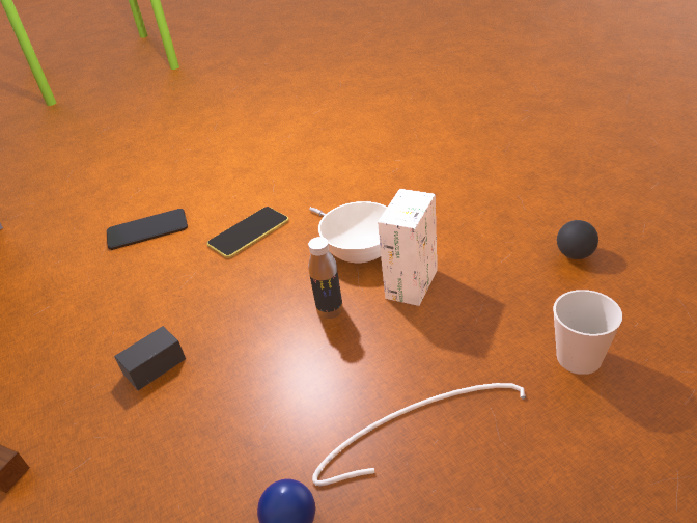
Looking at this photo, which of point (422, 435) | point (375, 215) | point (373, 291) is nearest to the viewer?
point (422, 435)

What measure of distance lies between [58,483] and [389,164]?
888 millimetres

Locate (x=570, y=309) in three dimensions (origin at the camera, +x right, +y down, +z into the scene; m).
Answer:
(0.322, 0.070, 0.899)

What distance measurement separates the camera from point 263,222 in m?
1.253

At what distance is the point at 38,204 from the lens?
1418 mm

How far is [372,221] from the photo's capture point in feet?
3.884

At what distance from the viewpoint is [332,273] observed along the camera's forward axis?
0.979 meters

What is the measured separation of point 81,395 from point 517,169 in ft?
3.059

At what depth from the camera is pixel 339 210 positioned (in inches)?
46.23

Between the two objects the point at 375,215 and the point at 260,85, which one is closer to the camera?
the point at 375,215

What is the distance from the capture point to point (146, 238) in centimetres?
125.9

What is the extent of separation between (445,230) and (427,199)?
20.9 centimetres

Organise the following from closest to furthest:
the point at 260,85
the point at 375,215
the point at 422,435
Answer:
the point at 422,435, the point at 375,215, the point at 260,85

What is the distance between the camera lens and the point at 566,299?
0.887 m

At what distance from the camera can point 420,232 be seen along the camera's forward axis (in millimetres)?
960

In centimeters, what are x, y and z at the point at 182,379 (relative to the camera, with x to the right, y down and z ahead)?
(-25.5, 18.1, 96.5)

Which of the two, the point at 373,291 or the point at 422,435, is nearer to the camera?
the point at 422,435

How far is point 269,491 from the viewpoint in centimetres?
72.9

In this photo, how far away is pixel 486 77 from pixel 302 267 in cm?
87.4

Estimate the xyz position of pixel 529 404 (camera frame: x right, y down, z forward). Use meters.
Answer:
(0.250, 0.196, 0.858)

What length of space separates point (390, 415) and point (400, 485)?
0.335 ft

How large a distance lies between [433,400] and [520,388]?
0.123m
